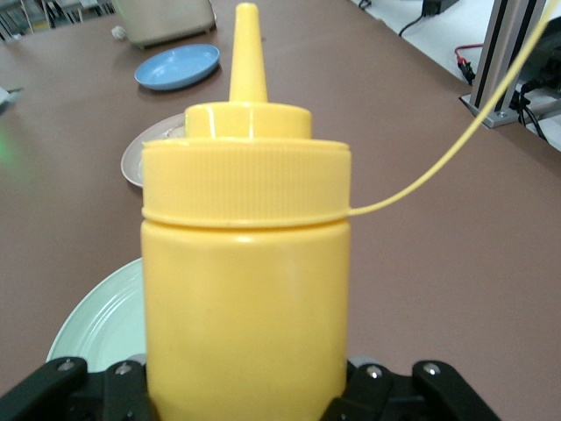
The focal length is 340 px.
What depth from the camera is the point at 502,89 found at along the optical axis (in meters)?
0.435

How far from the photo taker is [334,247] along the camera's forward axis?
77 millimetres

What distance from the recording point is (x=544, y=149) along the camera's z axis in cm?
42.2

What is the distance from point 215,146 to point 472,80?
62.6cm

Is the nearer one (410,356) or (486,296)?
(410,356)

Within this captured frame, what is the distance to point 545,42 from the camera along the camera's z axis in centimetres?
49.9

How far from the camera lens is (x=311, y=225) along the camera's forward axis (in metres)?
0.075

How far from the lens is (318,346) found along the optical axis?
78mm

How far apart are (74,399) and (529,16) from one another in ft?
1.732

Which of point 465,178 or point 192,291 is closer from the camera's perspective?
point 192,291

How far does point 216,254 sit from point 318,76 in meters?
0.660

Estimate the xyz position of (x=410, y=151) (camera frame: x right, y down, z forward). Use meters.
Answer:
(0.175, -0.083, 0.462)

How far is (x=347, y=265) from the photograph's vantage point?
0.084 meters

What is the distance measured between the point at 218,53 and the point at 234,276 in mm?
810

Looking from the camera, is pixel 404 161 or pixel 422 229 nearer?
pixel 422 229

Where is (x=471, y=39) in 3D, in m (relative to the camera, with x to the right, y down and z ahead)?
(0.376, -0.343, 0.670)

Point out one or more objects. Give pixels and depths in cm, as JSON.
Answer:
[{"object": "bottle", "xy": [246, 264], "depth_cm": 6.9}]

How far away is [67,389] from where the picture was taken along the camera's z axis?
0.313ft
